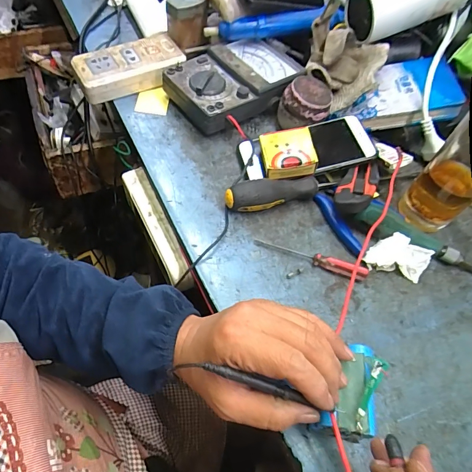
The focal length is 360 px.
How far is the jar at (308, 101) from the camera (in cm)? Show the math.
Edge pixels: (304, 73), (304, 126)
True size ≈ 6.8 cm
Apparent size = 126 − 73 = 53 px
Distance from the camera = focal length × true size ÷ apparent size = 360 × 6.8 ÷ 53 = 46.2 cm
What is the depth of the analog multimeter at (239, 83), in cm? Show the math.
Edge pixels: (179, 110), (286, 54)
True size ≈ 16.8 cm
Apparent size = √((286 − 179)² + (110 − 54)²) = 121 px
Distance from the camera = focal length × true size ÷ apparent size = 360 × 16.8 ÷ 121 = 50.0 cm
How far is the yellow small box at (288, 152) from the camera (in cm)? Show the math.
Edge pixels: (262, 159), (315, 150)
True size ≈ 6.3 cm
Apparent size = √((315 − 262)² + (159 − 150)²) = 54 px
Distance from the camera = focal length × true size ÷ apparent size = 360 × 6.3 ÷ 54 = 42.0 cm
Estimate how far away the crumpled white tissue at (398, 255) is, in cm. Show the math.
Edge pixels: (370, 247), (423, 273)
True size ≈ 6.4 cm
Apparent size = √((423 − 370)² + (273 − 247)²) = 59 px
Distance from the camera = focal length × true size ÷ apparent size = 360 × 6.4 ÷ 59 = 39.1 cm
